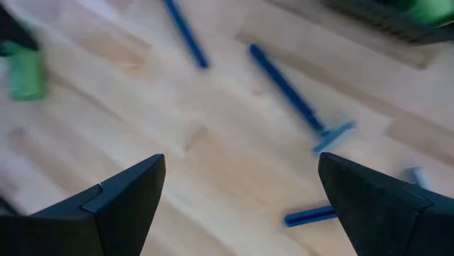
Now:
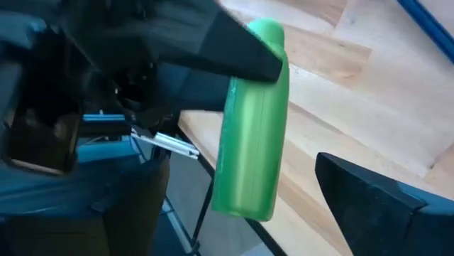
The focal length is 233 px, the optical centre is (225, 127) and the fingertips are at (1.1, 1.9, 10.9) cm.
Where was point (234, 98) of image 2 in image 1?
out of view
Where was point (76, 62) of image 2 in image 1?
out of view
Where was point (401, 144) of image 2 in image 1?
[168, 130]
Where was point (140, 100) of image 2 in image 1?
out of view
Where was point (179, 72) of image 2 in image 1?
out of view
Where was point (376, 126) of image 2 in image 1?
[150, 114]
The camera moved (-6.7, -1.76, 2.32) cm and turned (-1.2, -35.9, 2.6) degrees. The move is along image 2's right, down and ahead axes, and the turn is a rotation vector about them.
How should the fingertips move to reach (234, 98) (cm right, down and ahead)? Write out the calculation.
Match in image 1: out of view, so can't triangulate
Depth by eye ≈ 9.4 cm
Right of the camera = (x - centre x) × depth / focal length = (234 - 225) × 9.4 / 233 = 0.4 cm
Down from the camera = (y - centre y) × depth / focal length = (98 - 127) × 9.4 / 233 = -1.2 cm
Offset = (right, down, depth) - fingertips = (0.4, -1.2, 9.4) - (1.1, 1.9, 10.9) = (-0.7, -3.1, -1.5) cm
Between the fingers? no
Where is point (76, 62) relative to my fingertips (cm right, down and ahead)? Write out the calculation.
Match in image 1: out of view, so can't triangulate
Depth by eye ≈ 11.6 cm
Right of the camera = (x - centre x) × depth / focal length = (76 - 225) × 11.6 / 233 = -7.4 cm
Down from the camera = (y - centre y) × depth / focal length = (62 - 127) × 11.6 / 233 = -3.2 cm
Offset = (right, down, depth) - fingertips = (-7.4, -3.2, 11.6) - (1.1, 1.9, 10.9) = (-8.5, -5.1, 0.7) cm
Between the fingers? no
